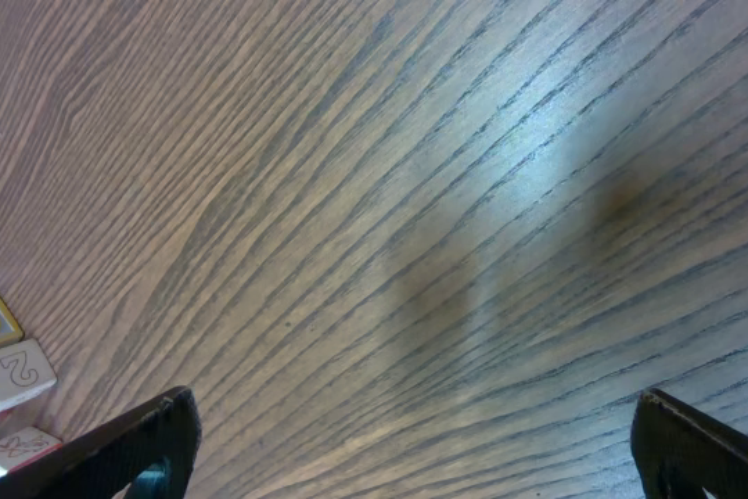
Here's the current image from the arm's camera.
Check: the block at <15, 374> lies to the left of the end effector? yep
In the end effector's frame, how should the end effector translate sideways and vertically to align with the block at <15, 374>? left 22.4 centimeters / down 9.8 centimeters
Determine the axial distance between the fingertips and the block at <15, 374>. approx. 12.5 centimeters
